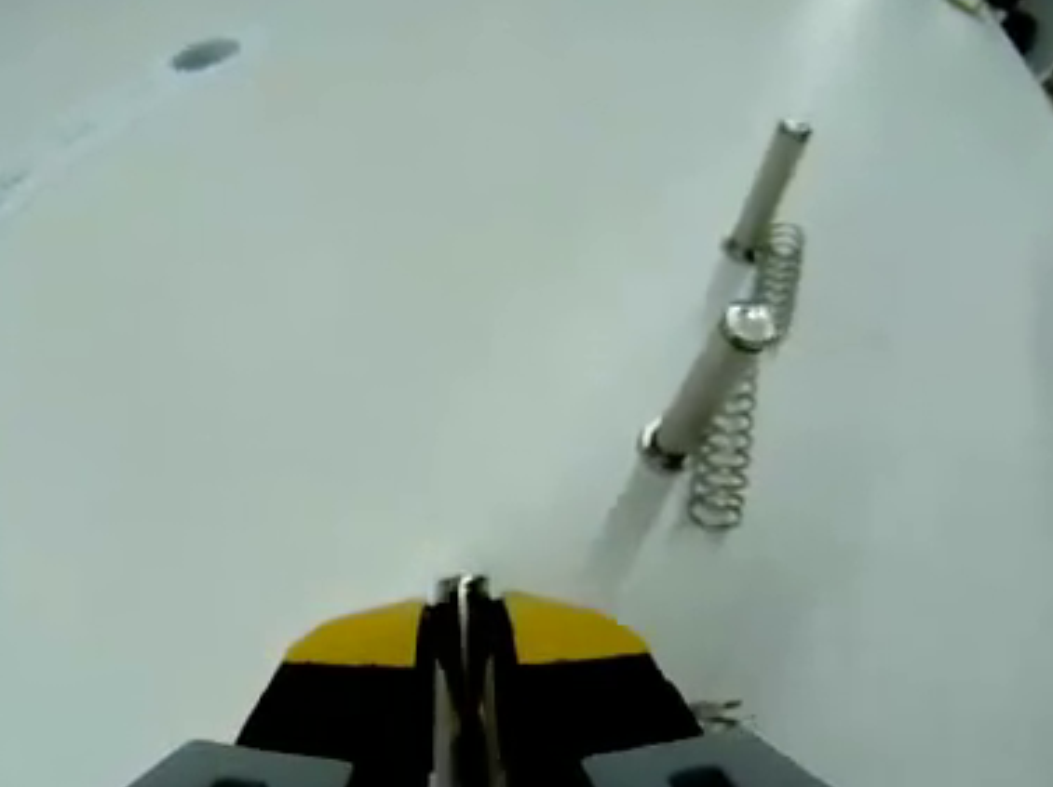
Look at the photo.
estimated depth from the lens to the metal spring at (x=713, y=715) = 4.2 in
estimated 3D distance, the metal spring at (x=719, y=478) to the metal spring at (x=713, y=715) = 2.6 in
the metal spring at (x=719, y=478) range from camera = 5.8 in
